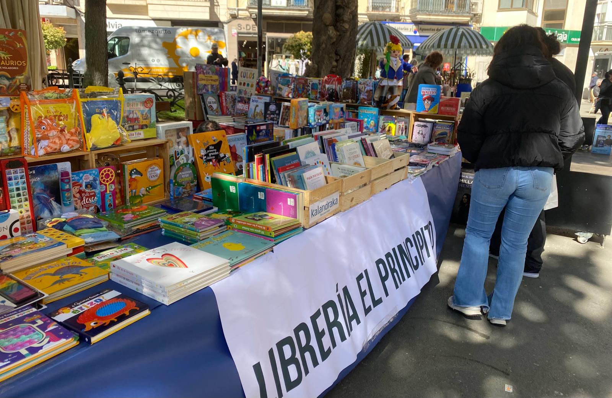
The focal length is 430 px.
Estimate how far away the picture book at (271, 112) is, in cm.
439.5
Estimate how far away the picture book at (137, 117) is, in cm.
268.2
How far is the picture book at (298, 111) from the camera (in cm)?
406.6
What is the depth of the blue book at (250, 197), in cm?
244.7
